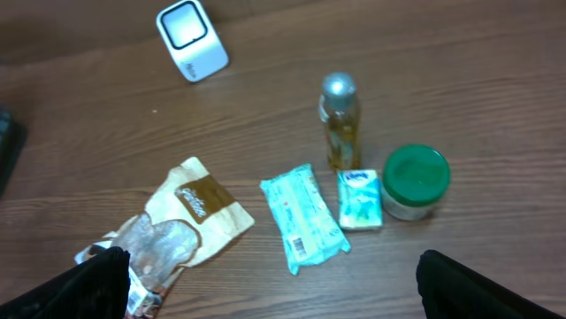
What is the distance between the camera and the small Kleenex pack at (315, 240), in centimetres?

Around 35.2 cm.

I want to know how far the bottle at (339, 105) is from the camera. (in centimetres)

Estimated at 28.1 cm.

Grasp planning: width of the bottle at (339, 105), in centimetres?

Around 3.9 cm across.

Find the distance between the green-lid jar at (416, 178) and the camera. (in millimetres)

The depth is 297 mm.

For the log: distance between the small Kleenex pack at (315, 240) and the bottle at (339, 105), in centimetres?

It comes to 16.9 cm.

